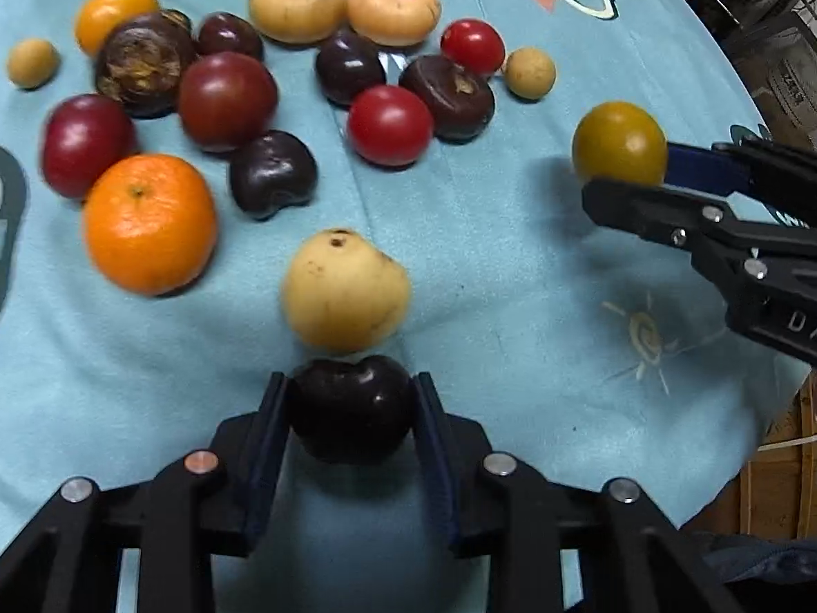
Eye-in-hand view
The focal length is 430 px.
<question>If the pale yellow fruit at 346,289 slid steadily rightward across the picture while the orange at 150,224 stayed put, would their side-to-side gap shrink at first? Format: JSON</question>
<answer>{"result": "no"}</answer>
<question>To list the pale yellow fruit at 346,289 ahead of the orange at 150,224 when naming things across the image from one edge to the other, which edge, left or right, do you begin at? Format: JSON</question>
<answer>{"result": "right"}</answer>
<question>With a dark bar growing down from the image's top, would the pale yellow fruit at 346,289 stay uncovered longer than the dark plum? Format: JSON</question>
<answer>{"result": "no"}</answer>
